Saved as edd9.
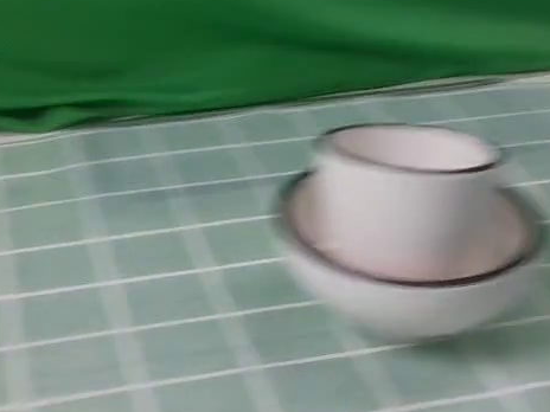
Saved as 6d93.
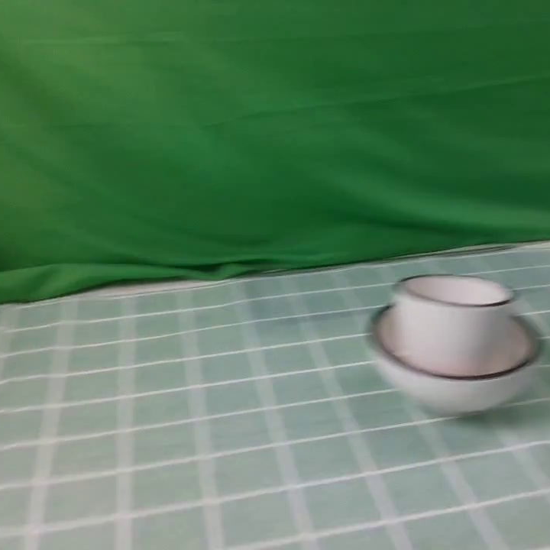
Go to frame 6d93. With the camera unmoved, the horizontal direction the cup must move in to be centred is left.
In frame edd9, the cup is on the right.
